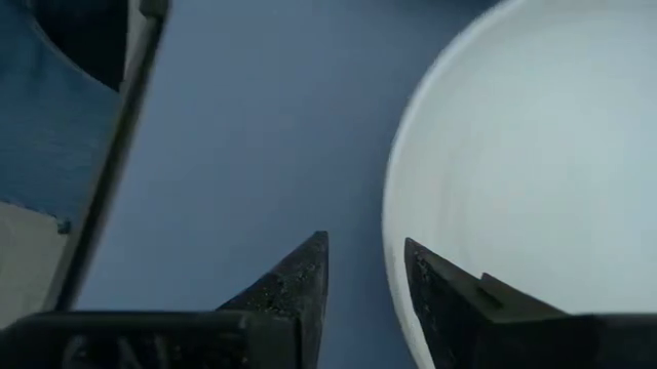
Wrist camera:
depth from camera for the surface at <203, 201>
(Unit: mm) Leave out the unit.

154

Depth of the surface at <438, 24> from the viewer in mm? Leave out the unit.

157

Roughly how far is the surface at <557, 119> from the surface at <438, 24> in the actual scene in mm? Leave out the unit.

69

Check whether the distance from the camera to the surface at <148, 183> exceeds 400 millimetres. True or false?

False.

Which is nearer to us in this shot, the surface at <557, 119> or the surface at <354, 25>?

surface at <557, 119>

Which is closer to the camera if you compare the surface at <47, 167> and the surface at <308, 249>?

surface at <308, 249>

